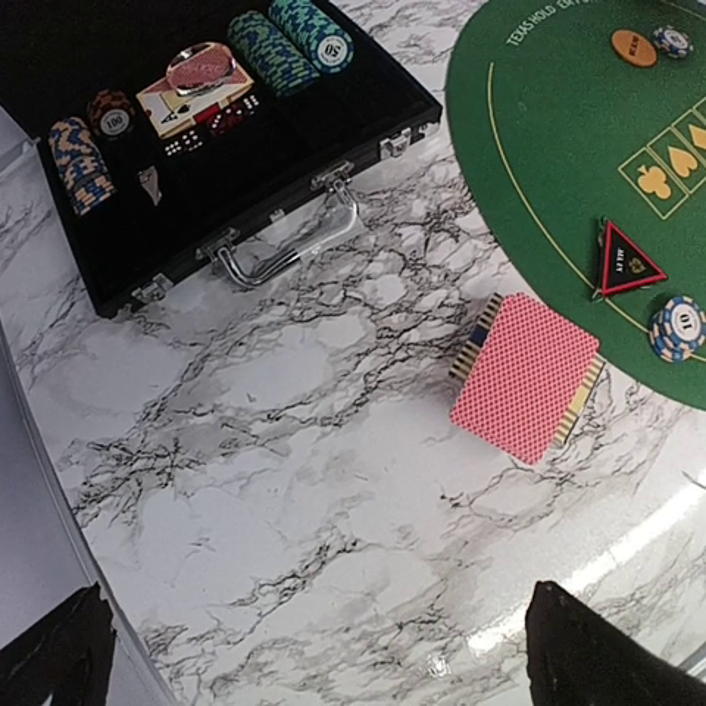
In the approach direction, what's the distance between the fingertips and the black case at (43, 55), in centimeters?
32.3 cm.
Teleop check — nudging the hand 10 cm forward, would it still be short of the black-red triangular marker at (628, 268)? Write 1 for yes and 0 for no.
1
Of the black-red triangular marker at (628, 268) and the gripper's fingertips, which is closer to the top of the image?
The black-red triangular marker at (628, 268).
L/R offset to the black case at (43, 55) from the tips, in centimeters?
Left by 22.1 cm.
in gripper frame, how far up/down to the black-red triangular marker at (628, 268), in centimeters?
Up by 2.2 cm.
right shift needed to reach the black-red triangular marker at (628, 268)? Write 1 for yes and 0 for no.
1
